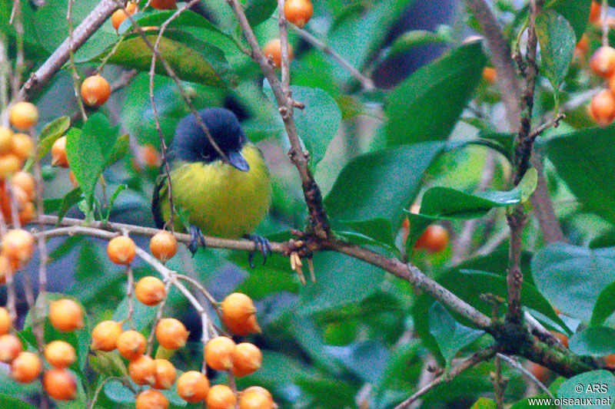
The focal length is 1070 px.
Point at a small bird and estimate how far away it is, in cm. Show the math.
Position in the image: (214, 181)
Opposite edges: (201, 110), (250, 264)
Span in pixels = √((250 - 201)² + (264 - 110)²) = 162 px
Actual span ≈ 6.0 cm
Depth = focal length · actual span / span in pixels = 1070 · 6.0 / 162 = 39.6 cm
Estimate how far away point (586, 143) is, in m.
0.312
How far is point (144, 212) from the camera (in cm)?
42.5
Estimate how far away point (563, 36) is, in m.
0.276
